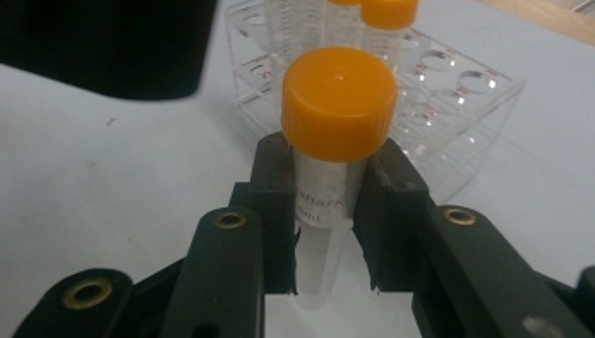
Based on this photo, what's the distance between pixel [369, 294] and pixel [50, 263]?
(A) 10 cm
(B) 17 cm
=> B
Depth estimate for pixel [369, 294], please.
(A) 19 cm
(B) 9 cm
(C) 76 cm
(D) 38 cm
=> A
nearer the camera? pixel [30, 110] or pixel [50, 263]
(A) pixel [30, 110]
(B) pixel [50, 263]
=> B
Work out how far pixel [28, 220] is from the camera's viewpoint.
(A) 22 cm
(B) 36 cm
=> A
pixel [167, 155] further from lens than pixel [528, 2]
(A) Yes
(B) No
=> B
